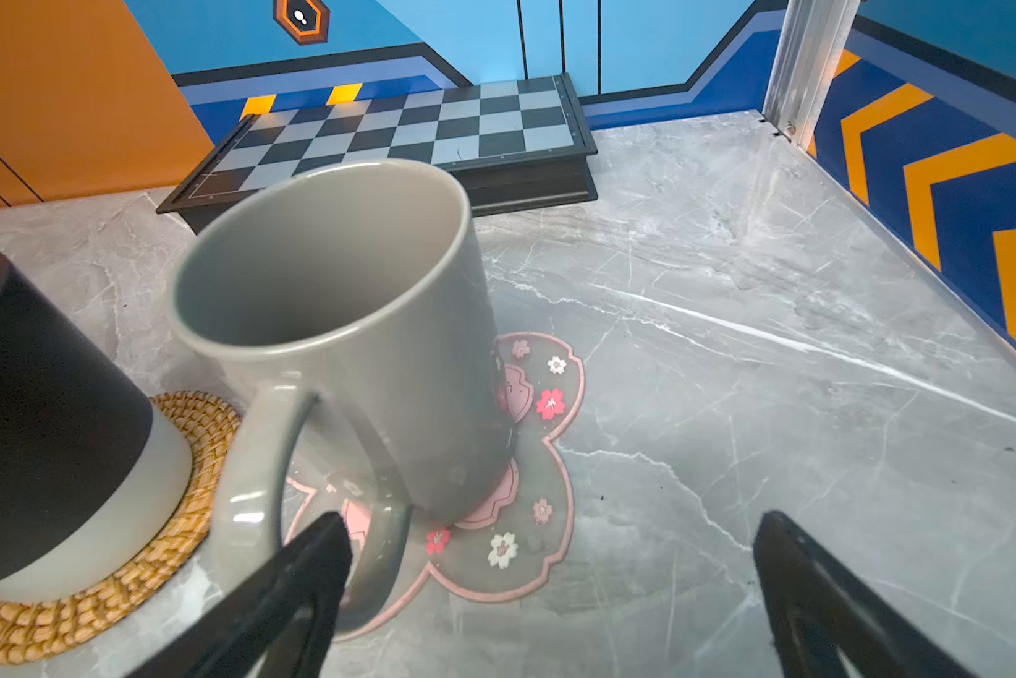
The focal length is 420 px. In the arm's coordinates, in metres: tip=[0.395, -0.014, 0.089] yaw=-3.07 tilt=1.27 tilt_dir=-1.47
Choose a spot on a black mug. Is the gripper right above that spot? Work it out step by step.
Black mug: pixel (80, 457)
Going straight down, the gripper lands at: (565, 615)
Offset right in the image ≈ -0.163 m
Offset up in the image ≈ 0.036 m
Image right, in the arm's axes = (cos(yaw), sin(yaw)) = (cos(-3.07), sin(-3.07)) = (-0.997, -0.072)
Image up, in the arm's axes = (-sin(yaw), cos(yaw)) = (0.072, -0.997)
Move = offset right × image right + offset up × image up = -0.163 × (-0.997, -0.072) + 0.036 × (0.072, -0.997) = (0.165, -0.024) m
Target = tip + move = (0.395, -0.014) + (0.165, -0.024) = (0.560, -0.038) m
Length of the move = √(0.165² + (-0.024)²) = 0.167 m
Lined up (within 0.02 m)? 0.167 ≥ 0.02, so no
